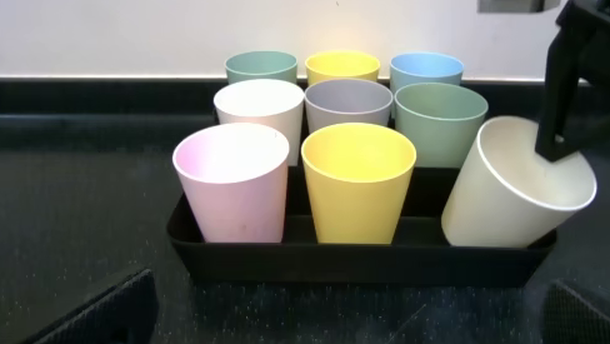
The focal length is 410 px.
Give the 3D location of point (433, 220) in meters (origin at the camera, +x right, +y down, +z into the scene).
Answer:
(0.106, 0.040, 0.327)

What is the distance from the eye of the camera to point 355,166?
29.7 cm

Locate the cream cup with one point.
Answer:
(514,185)

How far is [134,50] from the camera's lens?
1.556 feet

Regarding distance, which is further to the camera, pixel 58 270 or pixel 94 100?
pixel 94 100

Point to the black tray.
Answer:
[349,264]

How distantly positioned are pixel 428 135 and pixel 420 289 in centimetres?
11.7

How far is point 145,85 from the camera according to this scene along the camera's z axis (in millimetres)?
485

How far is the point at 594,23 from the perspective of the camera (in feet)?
0.610

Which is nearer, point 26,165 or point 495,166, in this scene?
point 495,166

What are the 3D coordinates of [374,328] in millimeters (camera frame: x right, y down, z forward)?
(44, 99, 253)

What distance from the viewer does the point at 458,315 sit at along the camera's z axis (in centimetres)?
25.8

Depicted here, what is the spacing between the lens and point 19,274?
0.993 ft

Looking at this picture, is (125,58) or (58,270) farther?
(125,58)

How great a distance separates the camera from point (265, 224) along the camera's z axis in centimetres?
27.6

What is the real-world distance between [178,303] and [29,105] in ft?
1.246

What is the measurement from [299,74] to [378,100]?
154 millimetres

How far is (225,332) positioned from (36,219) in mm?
212

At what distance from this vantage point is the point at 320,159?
28.2 cm
